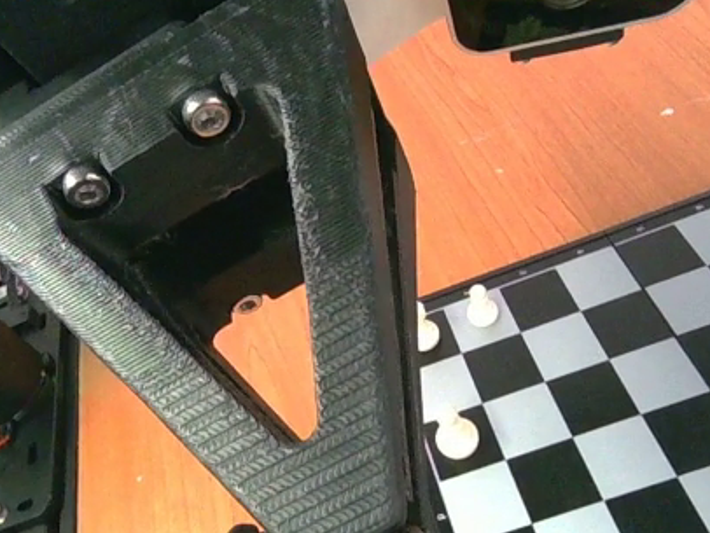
depth from camera for pixel (236, 411)
[1] 21 millimeters
[2] 89 millimeters
[3] 184 millimeters
[4] 43 millimeters
Answer: 2
How far does the camera sit from pixel (184, 338)?
[1] 68 millimeters
[2] 100 millimeters
Answer: 2
If you measured straight from pixel (130, 128) to pixel (236, 411) with a ruler, what would you get?
[1] 44 millimeters
[2] 77 millimeters
[3] 25 millimeters
Answer: 1
Distance of pixel (130, 128) from the lens?
[1] 181 millimeters
[2] 99 millimeters
Answer: 2
What's the depth of pixel (686, 102) in this frame?
[1] 777 millimeters
[2] 255 millimeters
[3] 445 millimeters
Answer: 3
Is pixel (469, 352) nearer the camera than pixel (354, 456), or is it the reverse?
[1] pixel (469, 352)
[2] pixel (354, 456)
Answer: 2
What's the camera's distance to pixel (660, 352)?
[1] 592 millimeters
[2] 178 millimeters
[3] 325 millimeters
[4] 1078 millimeters
Answer: 3
Using depth, how far is pixel (469, 352) from pixel (184, 338)?
[1] 270 millimeters
[2] 123 millimeters
Answer: 1
